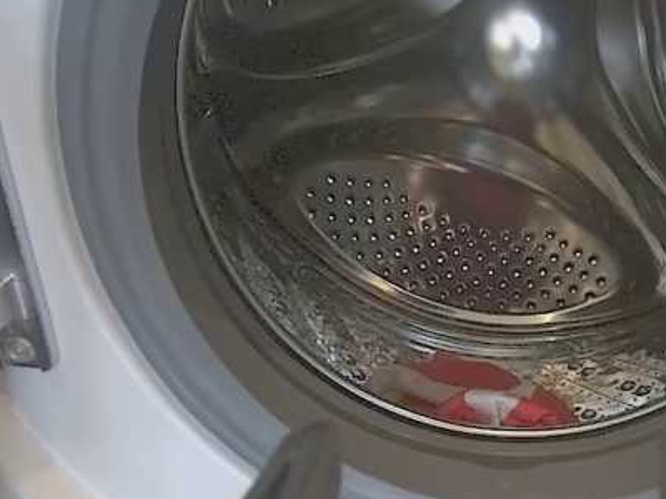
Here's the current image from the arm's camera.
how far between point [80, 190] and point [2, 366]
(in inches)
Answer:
About 4 in
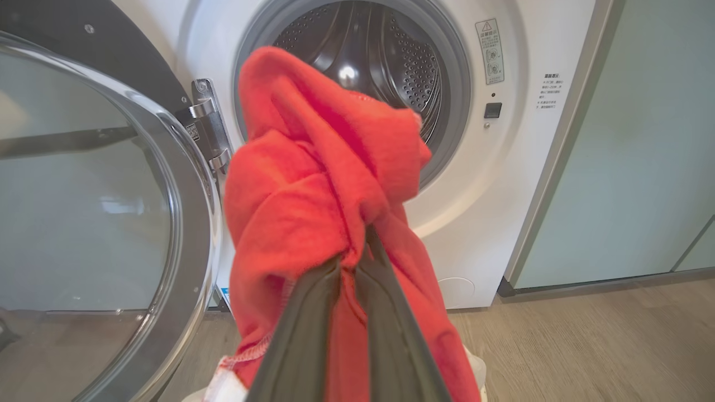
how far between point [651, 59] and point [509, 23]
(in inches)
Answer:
About 9 in
